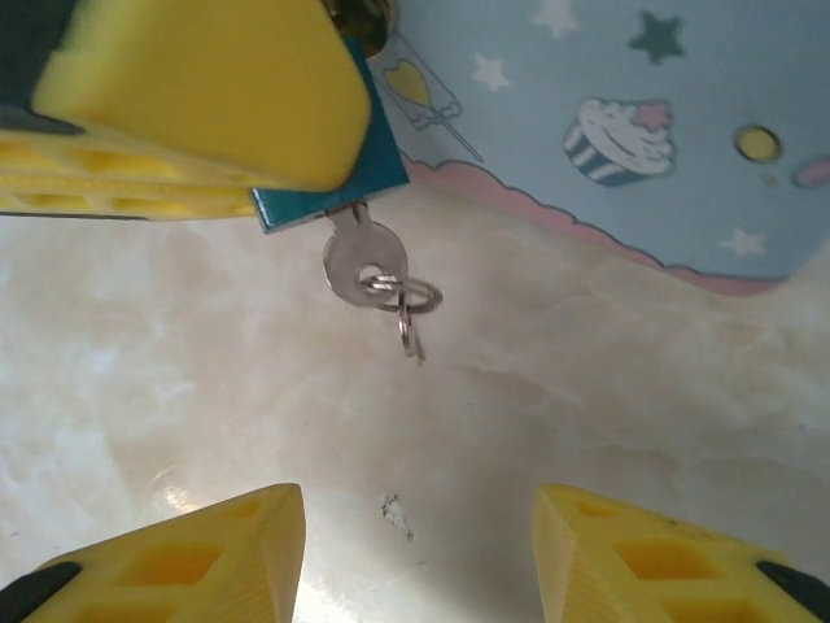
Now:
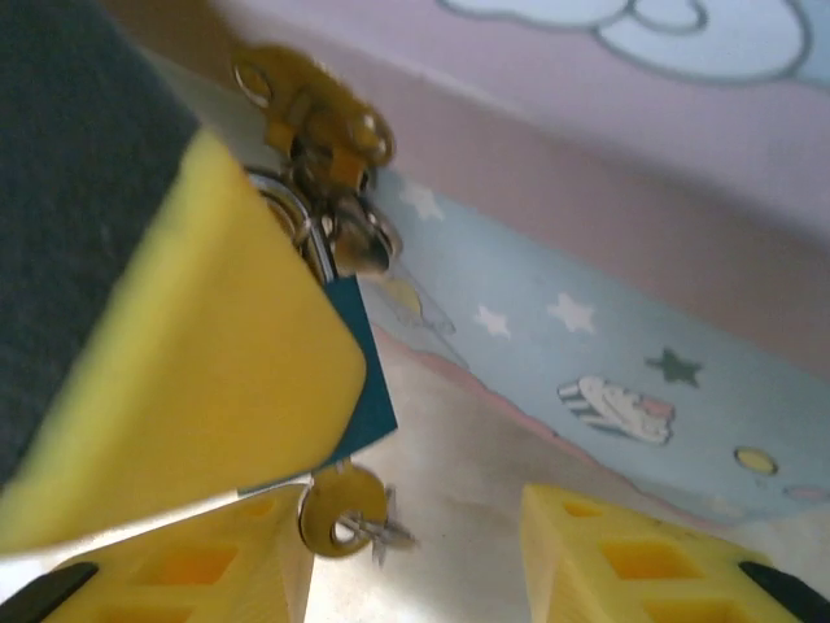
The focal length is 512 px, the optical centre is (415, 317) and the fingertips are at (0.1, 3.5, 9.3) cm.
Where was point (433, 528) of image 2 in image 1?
[460, 398]
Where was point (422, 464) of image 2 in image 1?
[446, 338]
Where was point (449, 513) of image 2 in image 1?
[474, 384]
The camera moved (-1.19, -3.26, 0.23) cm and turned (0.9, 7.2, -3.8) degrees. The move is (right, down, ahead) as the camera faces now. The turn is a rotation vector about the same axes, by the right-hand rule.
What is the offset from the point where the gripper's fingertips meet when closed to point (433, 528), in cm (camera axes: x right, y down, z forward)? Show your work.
Match in image 1: (460, 398)
Lens distortion: small
Corrected for the turn = (460, 398) rotated by (-0.9, -7.2, 3.8) degrees = (390, 407)
Shift in y = 407 - 528 = -121 px
Pixels from centre = 407 - 317 = 90 px
Depth = (focal length * move down - pixels from centre * move ahead) / shift = (512 * (-3.26) - 90 * 0.23) / (-121) = (-1669.12 - 20.7) / (-121) = -1689.82 / (-121) = 14.0 cm
Right of the camera = (x - centre x) * depth / focal length = (433 - 415) * 14.0 / 512 = 0.5 cm
Down from the camera = (y - centre y) * depth / focal length = (528 - 317) * 14.0 / 512 = 5.8 cm
From the fingertips = (right, down, depth) - fingertips = (0.5, 5.8, 14.0) - (0.1, 3.5, 9.3) = (0.4, 2.3, 4.7) cm
Would closing now pinch that exact spot? no
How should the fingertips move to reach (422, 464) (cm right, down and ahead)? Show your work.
Match in image 1: (446, 338)
Lens distortion: small
Corrected for the turn = (446, 338) rotated by (-0.9, -7.2, 3.8) degrees = (380, 346)
Shift in y = 346 - 464 = -118 px
Pixels from centre = 346 - 317 = 29 px
Depth = (focal length * move down - pixels from centre * move ahead) / shift = (512 * (-3.26) - 29 * 0.23) / (-118) = (-1669.12 - 6.67) / (-118) = -1675.79 / (-118) = 14.2 cm
Right of the camera = (x - centre x) * depth / focal length = (422 - 415) * 14.2 / 512 = 0.2 cm
Down from the camera = (y - centre y) * depth / focal length = (464 - 317) * 14.2 / 512 = 4.1 cm
From the fingertips = (right, down, depth) - fingertips = (0.2, 4.1, 14.2) - (0.1, 3.5, 9.3) = (0.1, 0.6, 4.9) cm
Would closing now pinch that exact spot? no
